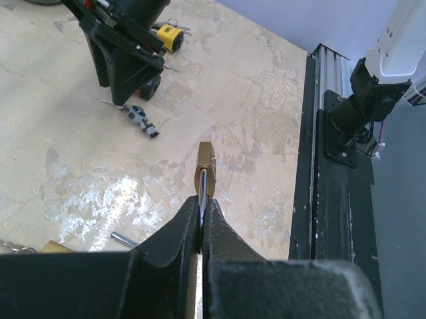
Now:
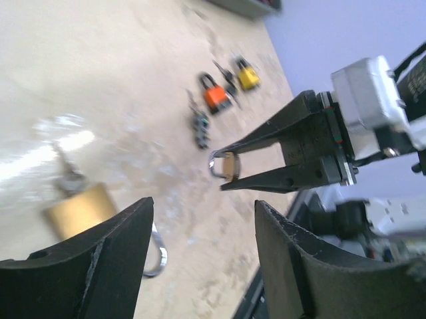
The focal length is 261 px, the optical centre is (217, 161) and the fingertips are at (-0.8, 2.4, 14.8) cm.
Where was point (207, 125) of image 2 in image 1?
[144, 113]
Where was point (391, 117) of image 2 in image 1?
out of view
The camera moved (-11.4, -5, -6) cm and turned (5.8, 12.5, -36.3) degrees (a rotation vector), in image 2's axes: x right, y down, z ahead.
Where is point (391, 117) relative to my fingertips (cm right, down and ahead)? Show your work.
In image 1: out of view, so can't triangulate
Estimated depth ≈ 14.3 cm
Right of the camera ≈ 9.7 cm
Down from the camera ≈ -2.5 cm
Offset = (right, down, depth) - fingertips = (9.7, -2.5, 14.3) - (-0.8, 2.4, 14.8) = (10.5, -4.9, -0.5) cm
Would closing now pinch that exact spot? no
